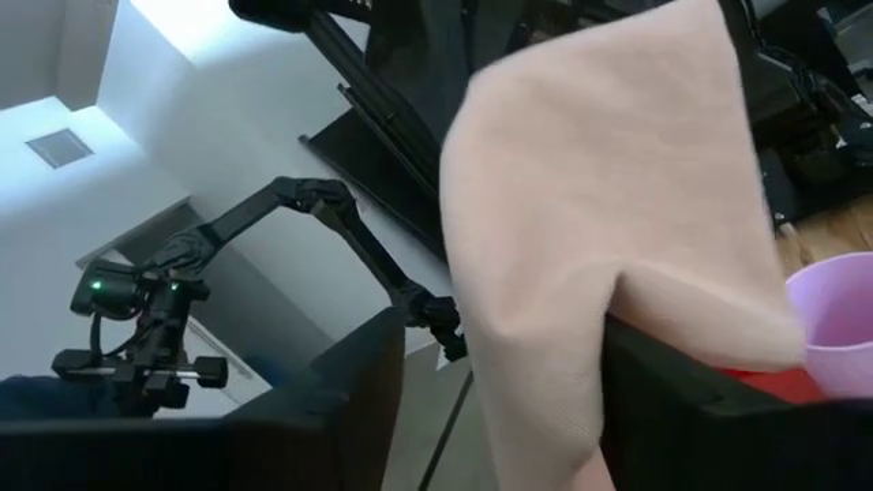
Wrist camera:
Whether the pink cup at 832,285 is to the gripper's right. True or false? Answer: True.
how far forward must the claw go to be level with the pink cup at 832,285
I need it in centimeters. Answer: 18.8cm.
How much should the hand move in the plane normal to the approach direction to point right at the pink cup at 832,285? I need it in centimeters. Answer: Right 26.6cm; down 7.9cm.
